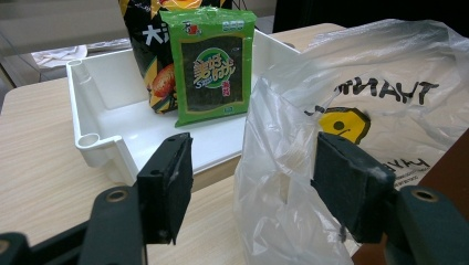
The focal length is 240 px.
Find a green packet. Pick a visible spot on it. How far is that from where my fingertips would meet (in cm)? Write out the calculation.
Where the fingertips would meet: at (254, 148), depth ~ 11.4 cm
Green packet: at (210, 30), depth ~ 27.9 cm
Ahead = object depth - fingertip depth = 27.9 - 11.4 = 16.5 cm
Right of the fingertips ~ -3.7 cm
Down from the fingertips ~ -12.8 cm
Distance = sqrt(ahead**2 + right**2 + down**2) = sqrt(16.5**2 + (-3.7)**2 + (-12.8)**2) = 21.2 cm
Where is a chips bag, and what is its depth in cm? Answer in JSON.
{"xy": [148, 35], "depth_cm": 28.2}
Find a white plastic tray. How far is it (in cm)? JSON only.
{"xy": [120, 96], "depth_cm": 36.0}
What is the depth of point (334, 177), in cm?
8.0
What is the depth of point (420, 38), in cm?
22.7
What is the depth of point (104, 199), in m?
0.07
